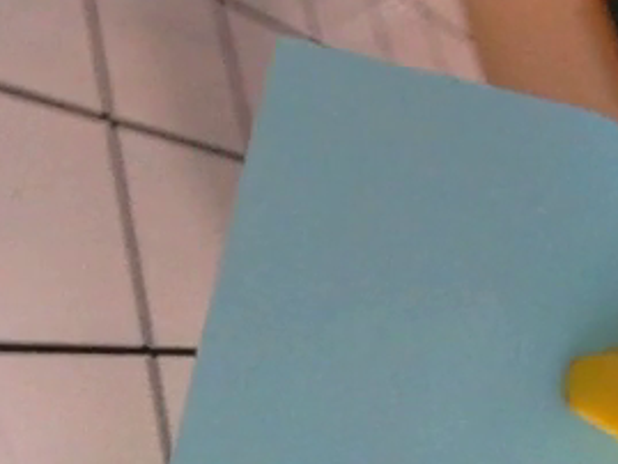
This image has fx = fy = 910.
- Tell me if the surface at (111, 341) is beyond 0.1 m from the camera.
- Yep
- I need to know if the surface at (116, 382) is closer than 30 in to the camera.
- Yep
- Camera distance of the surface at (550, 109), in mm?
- 268 mm
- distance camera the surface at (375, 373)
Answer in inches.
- 10.1 in
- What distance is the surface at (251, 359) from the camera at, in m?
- 0.256 m
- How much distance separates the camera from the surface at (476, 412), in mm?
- 257 mm
